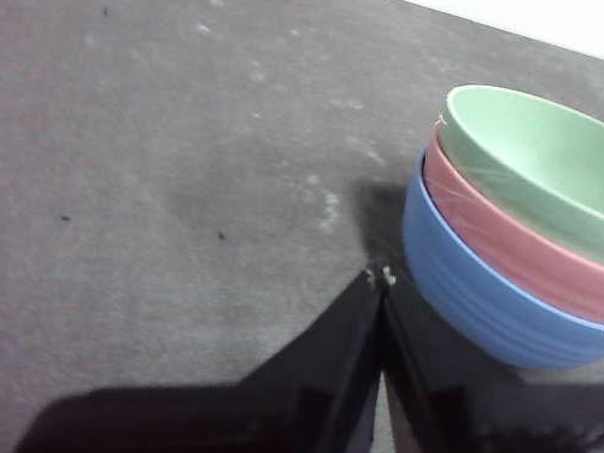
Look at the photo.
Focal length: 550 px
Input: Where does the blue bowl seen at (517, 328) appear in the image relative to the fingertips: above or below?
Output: below
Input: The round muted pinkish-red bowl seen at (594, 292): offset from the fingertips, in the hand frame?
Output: 9.2 cm right, 6.0 cm down and 8.7 cm forward
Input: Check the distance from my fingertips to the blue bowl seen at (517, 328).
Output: 15.0 cm
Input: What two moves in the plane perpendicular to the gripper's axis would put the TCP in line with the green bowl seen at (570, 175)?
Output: 12.3 cm right and 5.6 cm down
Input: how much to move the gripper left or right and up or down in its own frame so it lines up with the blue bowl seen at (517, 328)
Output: 6.5 cm right and 8.9 cm down
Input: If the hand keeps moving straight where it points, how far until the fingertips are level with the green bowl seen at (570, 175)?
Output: 21.6 cm
